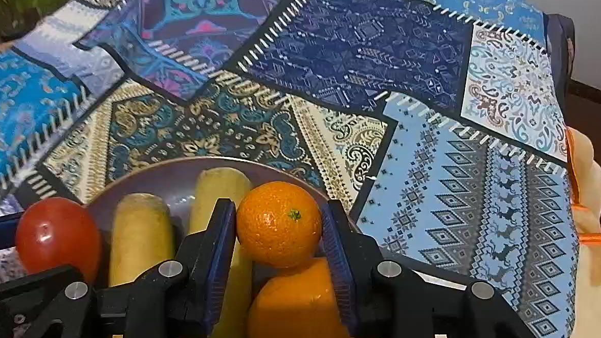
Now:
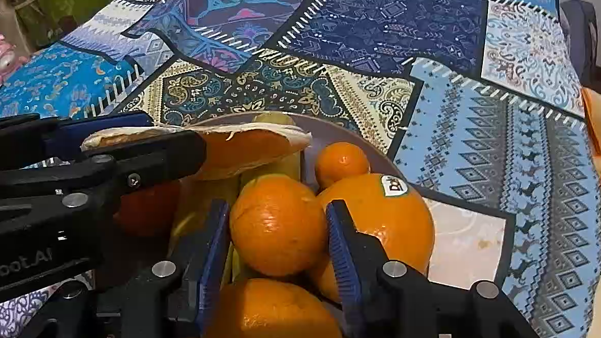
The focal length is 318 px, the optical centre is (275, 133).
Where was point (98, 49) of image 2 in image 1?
[48, 61]
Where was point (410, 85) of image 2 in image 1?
[383, 126]
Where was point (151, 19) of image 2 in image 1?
[104, 28]
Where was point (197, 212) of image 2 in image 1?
hidden
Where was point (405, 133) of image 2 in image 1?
[374, 184]
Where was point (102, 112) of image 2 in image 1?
[47, 141]
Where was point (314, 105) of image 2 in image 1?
[274, 145]
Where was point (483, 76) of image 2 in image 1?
[463, 115]
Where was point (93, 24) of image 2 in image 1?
[46, 29]
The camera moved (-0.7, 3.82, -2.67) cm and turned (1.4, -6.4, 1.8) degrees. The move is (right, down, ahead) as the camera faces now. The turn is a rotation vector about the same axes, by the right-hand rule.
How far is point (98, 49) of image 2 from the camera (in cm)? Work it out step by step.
Same point in image 1: (48, 61)
Lens distortion: too large to triangulate
Depth ≈ 34.6 cm
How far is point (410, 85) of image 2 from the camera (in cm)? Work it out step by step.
Same point in image 1: (383, 126)
Lens distortion: too large to triangulate
Depth ≈ 25.7 cm
